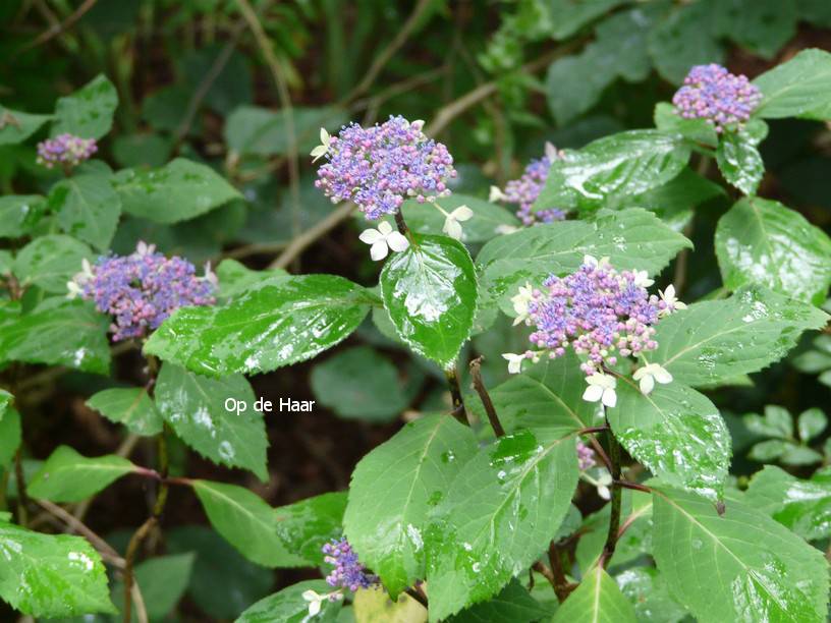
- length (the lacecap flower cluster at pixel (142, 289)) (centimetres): 9
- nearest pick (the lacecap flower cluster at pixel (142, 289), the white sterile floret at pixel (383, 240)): white sterile floret
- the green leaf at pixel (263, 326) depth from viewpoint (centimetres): 64
